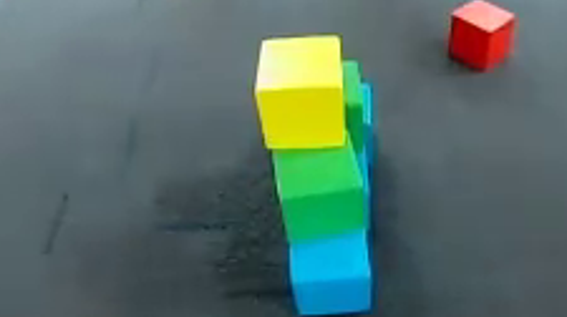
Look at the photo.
Operator: Cropping away the lower part of the picture bit by bit, which of the blue cube at (331, 267) or the red cube at (482, 28) is the last to remain?
Robot: the red cube
Operator: If motion from the red cube at (482, 28)'s position to the green cube at (318, 179)'s position continued one more equal step, would it end up to the left or right of the green cube at (318, 179)?
Robot: left
Operator: Starting at the red cube at (482, 28) in the picture, which horizontal direction leads toward the green cube at (318, 179), right or left?
Robot: left
Operator: If pixel size alone were used to judge real size, would that method underestimate or overestimate the red cube at (482, 28) relative to the blue cube at (331, 267)?
Robot: underestimate
Operator: In top-left-origin pixel coordinates, would checking whether the y of the green cube at (318, 179) is below the y of the blue cube at (331, 267) numerically return true?
Robot: yes
